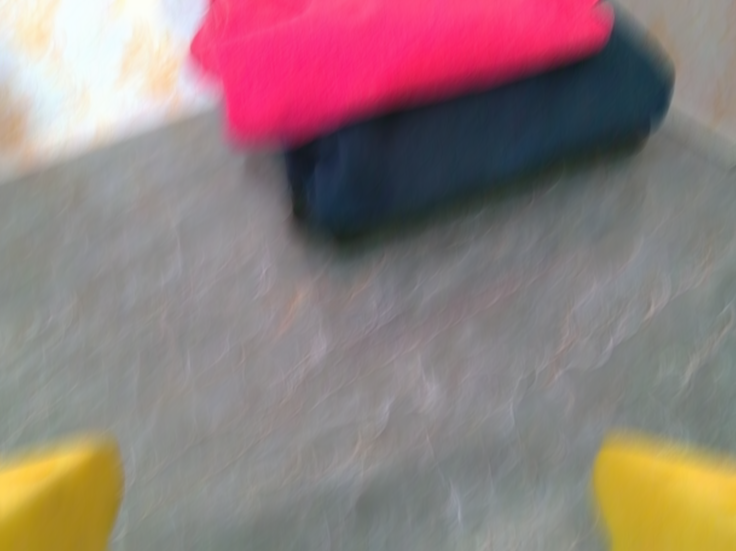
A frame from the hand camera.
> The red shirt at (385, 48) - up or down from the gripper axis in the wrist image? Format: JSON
{"value": "up"}
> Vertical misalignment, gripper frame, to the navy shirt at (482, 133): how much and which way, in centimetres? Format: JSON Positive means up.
{"up_cm": 4.3}
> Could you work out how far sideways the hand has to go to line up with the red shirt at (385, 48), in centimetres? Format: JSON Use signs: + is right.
{"right_cm": 1.2}
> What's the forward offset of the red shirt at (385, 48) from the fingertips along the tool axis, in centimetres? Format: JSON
{"value_cm": 13.5}
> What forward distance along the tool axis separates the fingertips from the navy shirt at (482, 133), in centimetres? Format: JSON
{"value_cm": 13.9}
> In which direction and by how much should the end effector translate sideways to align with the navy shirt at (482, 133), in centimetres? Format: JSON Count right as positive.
{"right_cm": 5.4}
